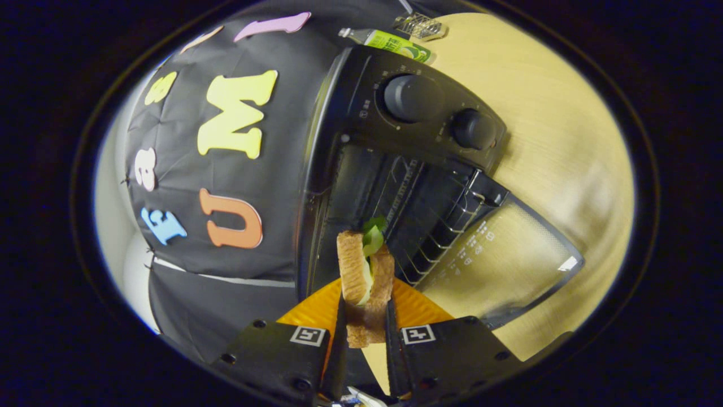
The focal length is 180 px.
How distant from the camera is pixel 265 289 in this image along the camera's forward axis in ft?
2.329

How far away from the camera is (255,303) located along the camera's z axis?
60.5cm

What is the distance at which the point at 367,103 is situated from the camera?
8.3cm

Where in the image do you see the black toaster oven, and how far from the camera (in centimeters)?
(395, 147), 10.5 centimeters

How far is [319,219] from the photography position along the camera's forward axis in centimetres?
11.8

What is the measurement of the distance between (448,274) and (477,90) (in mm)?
299

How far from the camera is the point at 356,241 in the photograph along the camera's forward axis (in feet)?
0.382

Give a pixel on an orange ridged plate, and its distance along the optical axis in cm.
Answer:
[316, 311], 8.2 cm

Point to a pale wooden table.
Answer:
[560,130]

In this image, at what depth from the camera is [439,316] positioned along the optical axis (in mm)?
71

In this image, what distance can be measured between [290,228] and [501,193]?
0.613 meters

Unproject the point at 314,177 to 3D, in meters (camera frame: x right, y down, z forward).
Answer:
(-0.030, -0.019, 0.101)

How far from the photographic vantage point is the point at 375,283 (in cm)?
10.2

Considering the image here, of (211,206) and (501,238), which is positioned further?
(211,206)

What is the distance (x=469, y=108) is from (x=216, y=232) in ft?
2.723

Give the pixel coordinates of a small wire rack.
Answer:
(419,25)

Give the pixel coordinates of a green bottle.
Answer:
[395, 44]

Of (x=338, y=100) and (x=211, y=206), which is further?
(x=211, y=206)

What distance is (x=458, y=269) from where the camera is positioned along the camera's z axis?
0.194 metres

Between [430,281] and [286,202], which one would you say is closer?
[430,281]

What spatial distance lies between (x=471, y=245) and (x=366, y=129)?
0.603 ft

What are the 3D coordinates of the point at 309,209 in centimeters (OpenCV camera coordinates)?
(-3.6, 0.2, 11.3)
